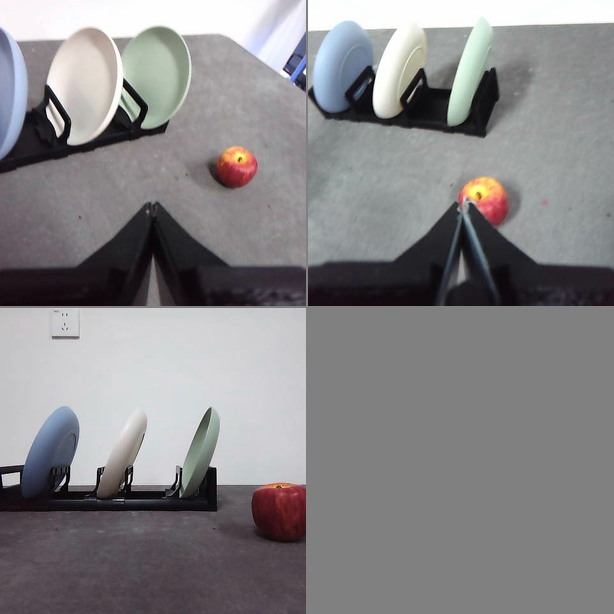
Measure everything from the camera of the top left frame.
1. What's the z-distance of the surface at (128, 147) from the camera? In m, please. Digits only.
0.567
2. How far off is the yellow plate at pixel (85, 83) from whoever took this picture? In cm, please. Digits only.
52.4
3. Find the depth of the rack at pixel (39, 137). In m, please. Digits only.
0.514
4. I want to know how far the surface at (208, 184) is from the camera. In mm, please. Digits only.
552
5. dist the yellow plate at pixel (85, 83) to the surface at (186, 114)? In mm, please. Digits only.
268
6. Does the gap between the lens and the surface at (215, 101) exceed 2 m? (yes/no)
No.
